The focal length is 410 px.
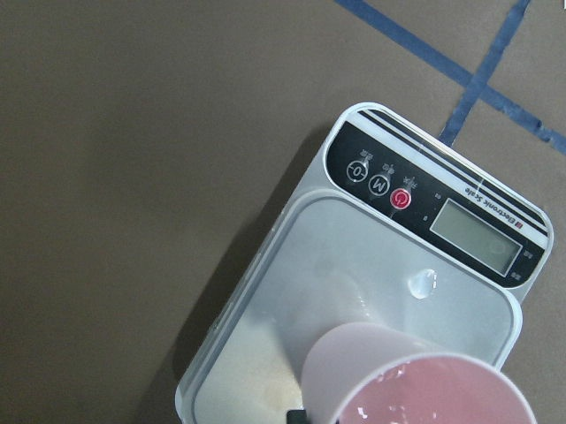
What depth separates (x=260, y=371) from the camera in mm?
215

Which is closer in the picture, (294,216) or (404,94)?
(294,216)

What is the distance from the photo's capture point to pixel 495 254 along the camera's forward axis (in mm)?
237

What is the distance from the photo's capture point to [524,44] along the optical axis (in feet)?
0.83

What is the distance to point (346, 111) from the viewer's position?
8.88 inches

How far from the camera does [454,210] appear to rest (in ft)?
0.76

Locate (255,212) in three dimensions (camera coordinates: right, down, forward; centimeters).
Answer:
(-1.7, -0.1, 24.1)

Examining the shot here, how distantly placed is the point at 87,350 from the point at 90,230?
69mm

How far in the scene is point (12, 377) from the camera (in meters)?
0.23

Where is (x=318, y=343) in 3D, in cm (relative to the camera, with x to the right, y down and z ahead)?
(1.8, 6.7, 21.3)

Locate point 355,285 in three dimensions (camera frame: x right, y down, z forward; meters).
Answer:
(0.038, 0.038, 0.217)

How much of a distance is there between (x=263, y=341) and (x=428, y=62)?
0.19 m

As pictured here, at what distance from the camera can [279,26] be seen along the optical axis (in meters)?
0.24

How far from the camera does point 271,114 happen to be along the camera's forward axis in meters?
0.24

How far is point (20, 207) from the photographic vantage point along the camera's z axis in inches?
8.92

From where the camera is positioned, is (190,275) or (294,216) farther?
(190,275)

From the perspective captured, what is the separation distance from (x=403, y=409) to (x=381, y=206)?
0.10m

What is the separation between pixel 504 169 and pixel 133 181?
22.4 cm

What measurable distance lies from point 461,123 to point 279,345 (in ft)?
0.56

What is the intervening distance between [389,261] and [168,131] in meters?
0.14

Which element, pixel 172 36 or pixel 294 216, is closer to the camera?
pixel 294 216
